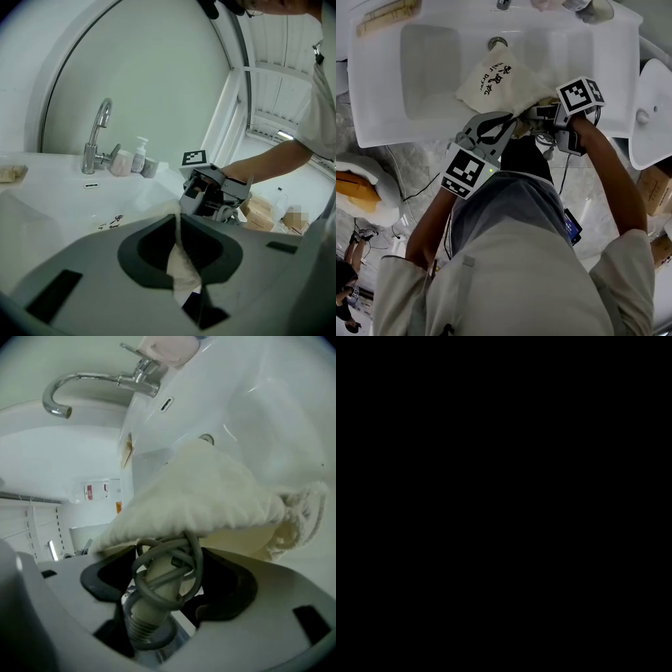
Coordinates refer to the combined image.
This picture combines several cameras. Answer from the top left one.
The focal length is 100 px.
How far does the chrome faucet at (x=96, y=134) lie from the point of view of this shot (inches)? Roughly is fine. I'd estimate 11in.
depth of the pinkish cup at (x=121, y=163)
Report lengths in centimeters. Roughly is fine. It's about 37cm away.
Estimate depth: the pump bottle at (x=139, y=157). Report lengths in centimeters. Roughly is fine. 44cm or so.
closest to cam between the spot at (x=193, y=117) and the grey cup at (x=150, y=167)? That's the grey cup at (x=150, y=167).
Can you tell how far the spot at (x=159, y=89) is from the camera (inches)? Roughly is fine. The depth is 23in.
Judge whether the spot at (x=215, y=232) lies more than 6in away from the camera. No.
